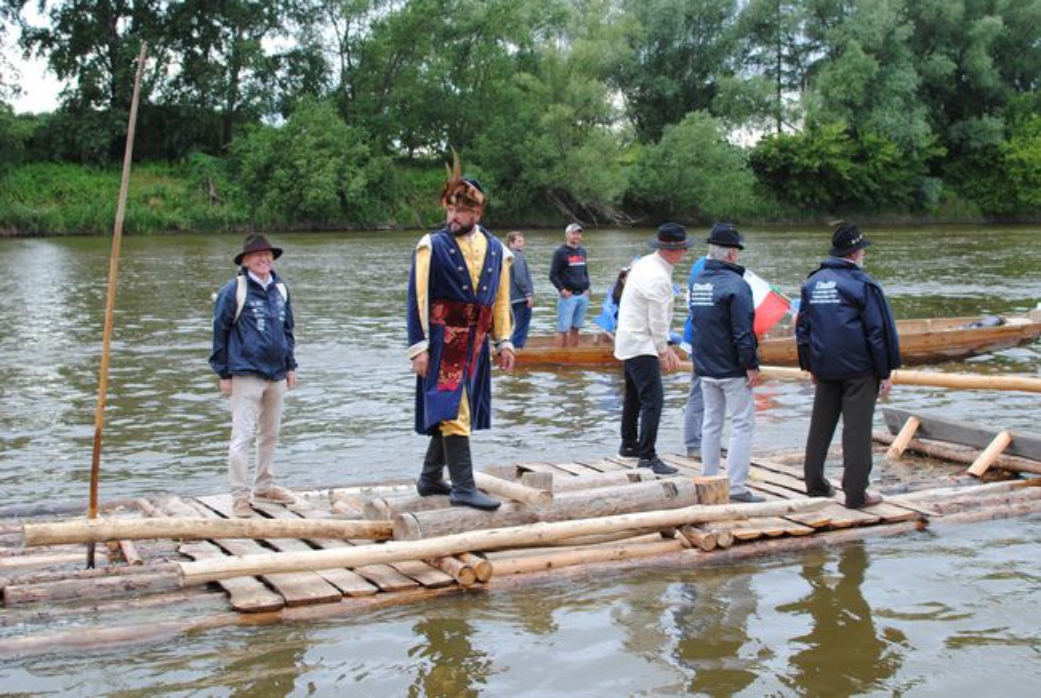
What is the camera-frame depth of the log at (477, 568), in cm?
678.1
